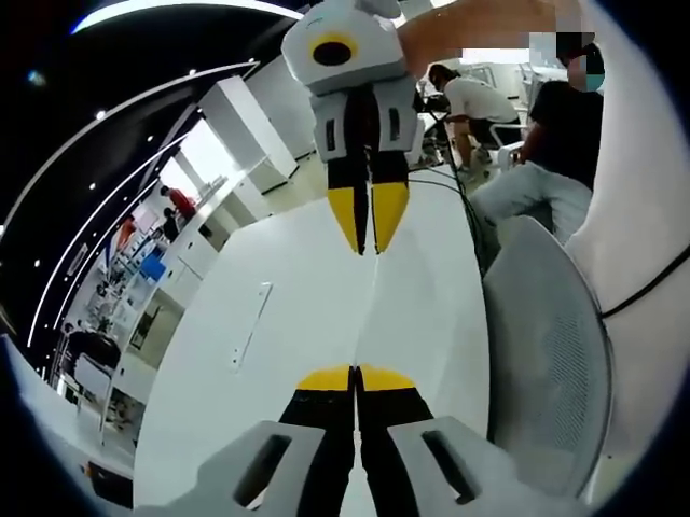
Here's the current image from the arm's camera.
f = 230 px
> At which pixel can you see a white table, and how far away, in centimeters?
(291, 291), 61.9 centimeters
> The point at (181, 273) and the point at (229, 205): distance (centimeters)?
130.2 centimeters
> How far back from the lens is the point at (248, 112) (centimeters)?
333.3 centimeters
